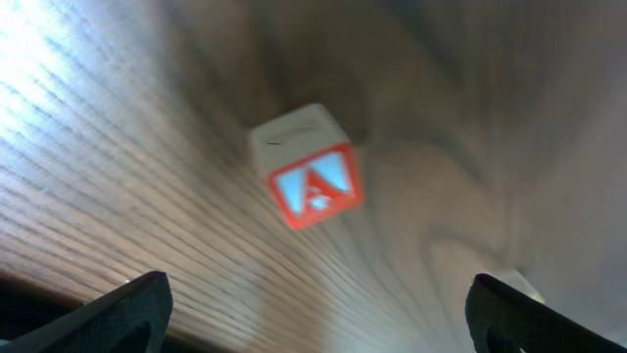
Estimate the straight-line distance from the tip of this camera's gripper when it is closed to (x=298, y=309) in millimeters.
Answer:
125

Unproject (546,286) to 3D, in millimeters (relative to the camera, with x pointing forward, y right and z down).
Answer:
(341, 249, 119)

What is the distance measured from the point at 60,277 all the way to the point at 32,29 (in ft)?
0.333

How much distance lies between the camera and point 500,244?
0.247 m

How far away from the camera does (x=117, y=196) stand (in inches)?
4.73

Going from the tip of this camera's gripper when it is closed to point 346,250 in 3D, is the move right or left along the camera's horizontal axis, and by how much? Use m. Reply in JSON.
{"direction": "right", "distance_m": 0.019}

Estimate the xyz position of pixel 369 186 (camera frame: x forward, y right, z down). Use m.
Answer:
(0.161, 0.027, 0.005)

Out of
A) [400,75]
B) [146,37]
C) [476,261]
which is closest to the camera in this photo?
[146,37]

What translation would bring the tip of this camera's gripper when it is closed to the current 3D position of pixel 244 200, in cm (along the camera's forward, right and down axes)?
(4.6, -3.1, -2.3)

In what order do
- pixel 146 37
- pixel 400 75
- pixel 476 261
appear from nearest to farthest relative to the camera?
pixel 146 37 < pixel 400 75 < pixel 476 261

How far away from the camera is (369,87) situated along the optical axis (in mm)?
127

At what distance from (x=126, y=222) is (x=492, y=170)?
0.627ft

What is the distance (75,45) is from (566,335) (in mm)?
137

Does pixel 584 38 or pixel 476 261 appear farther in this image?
pixel 476 261

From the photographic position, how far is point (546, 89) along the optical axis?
160 mm

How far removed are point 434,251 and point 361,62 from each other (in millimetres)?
153

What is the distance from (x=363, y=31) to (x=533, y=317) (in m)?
0.098

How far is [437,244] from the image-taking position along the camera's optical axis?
0.709ft

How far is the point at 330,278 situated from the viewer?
19.9 centimetres

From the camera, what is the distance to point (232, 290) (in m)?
0.175

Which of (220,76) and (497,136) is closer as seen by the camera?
(220,76)

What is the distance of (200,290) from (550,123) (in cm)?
21.3

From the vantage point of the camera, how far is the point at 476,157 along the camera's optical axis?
0.175 m

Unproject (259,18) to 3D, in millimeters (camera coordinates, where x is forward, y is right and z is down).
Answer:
(100, -18, -50)

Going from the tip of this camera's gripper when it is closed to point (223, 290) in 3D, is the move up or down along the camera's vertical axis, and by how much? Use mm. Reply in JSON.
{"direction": "down", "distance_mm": 28}

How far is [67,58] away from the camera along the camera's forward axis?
90mm

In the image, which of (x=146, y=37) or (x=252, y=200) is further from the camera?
(x=252, y=200)
